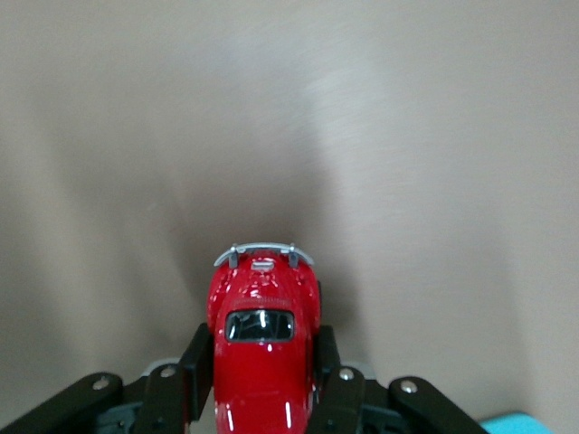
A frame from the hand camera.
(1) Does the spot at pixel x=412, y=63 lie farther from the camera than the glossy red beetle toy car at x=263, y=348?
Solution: yes
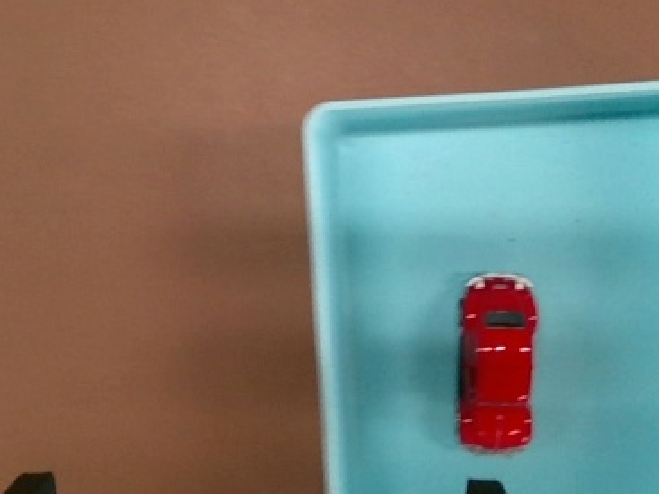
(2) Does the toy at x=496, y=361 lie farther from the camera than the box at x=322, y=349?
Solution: yes
